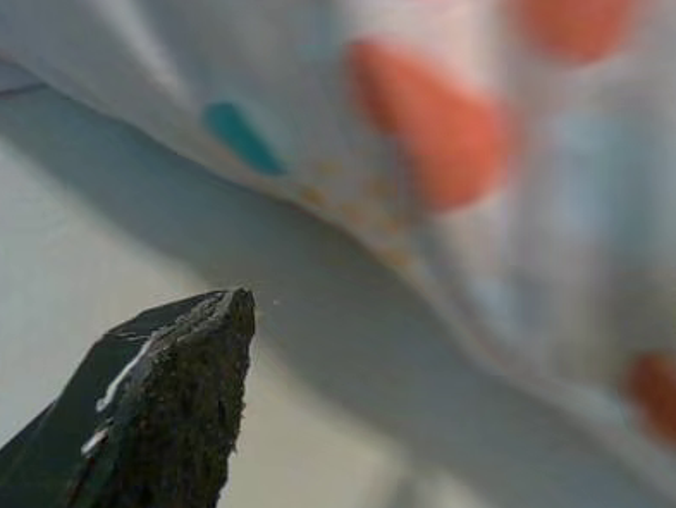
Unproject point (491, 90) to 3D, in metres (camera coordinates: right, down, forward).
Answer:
(0.028, -0.030, 0.127)

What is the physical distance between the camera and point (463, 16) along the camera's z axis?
12.4cm

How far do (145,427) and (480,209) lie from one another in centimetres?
8.1

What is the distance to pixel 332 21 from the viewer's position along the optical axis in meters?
0.14

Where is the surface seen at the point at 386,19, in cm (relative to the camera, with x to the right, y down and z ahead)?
(0.9, -4.3, 12.8)

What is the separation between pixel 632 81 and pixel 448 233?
0.150 ft

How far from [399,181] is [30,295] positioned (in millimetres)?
189

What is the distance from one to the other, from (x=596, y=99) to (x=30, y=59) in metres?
0.19

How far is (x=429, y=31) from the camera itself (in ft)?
0.41

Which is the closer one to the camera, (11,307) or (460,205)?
(460,205)

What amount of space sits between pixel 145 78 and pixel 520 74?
11.7 centimetres

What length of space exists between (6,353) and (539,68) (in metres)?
0.23

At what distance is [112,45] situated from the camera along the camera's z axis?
0.20 m

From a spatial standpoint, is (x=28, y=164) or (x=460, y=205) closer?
(x=460, y=205)

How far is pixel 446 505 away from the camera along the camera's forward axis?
20.3cm

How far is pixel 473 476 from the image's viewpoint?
204mm

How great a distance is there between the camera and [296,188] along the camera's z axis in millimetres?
196

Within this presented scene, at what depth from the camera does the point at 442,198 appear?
136 millimetres

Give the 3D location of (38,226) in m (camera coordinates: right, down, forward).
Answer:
(-0.119, -0.011, 0.293)

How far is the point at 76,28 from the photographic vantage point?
206 millimetres

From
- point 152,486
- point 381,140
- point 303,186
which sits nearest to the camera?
point 152,486

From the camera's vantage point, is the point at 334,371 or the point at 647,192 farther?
the point at 334,371

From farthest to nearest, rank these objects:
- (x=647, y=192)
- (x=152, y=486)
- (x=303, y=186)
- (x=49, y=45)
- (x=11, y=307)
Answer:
1. (x=11, y=307)
2. (x=49, y=45)
3. (x=303, y=186)
4. (x=647, y=192)
5. (x=152, y=486)
